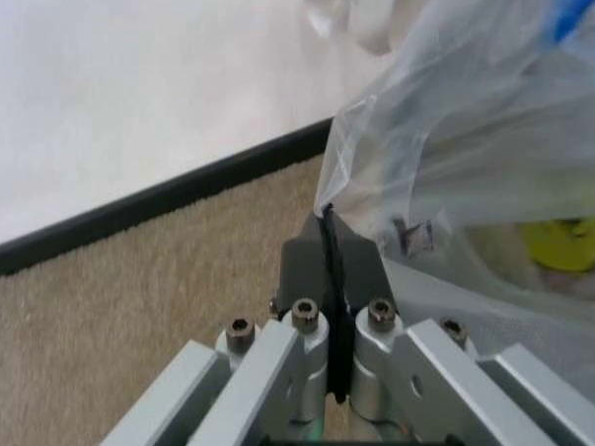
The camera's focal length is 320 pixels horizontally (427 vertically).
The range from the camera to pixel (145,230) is 20.1 inches.
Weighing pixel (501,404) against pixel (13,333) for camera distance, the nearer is pixel (501,404).
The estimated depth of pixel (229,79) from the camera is 15.8 inches.
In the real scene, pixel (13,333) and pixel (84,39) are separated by 14.1 inches, point to point.
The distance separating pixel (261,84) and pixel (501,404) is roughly 15.9 inches.
